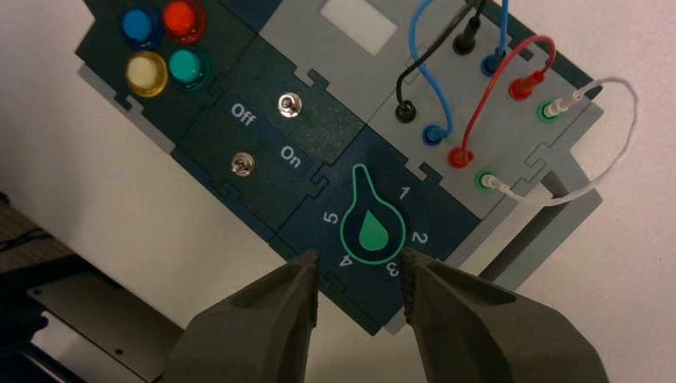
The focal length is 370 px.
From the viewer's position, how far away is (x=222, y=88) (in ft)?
0.876

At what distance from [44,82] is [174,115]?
0.227m

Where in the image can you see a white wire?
(622, 158)

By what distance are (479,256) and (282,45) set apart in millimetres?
223

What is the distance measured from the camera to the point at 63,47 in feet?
1.253

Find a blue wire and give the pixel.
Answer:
(414, 39)

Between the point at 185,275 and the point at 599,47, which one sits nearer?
the point at 599,47

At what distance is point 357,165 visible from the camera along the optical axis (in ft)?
0.767

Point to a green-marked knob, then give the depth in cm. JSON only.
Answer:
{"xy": [373, 229], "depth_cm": 23.4}

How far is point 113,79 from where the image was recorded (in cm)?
28.1

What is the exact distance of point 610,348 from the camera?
1.027ft

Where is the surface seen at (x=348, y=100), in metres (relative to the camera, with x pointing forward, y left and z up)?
(0.253, -0.007, 0.062)

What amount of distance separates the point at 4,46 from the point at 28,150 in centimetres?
11.1

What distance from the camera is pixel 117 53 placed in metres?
0.279

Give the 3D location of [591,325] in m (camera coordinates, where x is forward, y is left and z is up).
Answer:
(0.315, -0.218, -0.115)

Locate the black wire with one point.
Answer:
[443,39]

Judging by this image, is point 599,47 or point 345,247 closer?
point 345,247

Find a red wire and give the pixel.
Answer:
[495,75]

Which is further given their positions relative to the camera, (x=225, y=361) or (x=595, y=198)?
(x=595, y=198)

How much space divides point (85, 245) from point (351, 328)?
0.971 feet

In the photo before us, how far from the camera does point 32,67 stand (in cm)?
39.0

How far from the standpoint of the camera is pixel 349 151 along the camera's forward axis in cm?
25.5
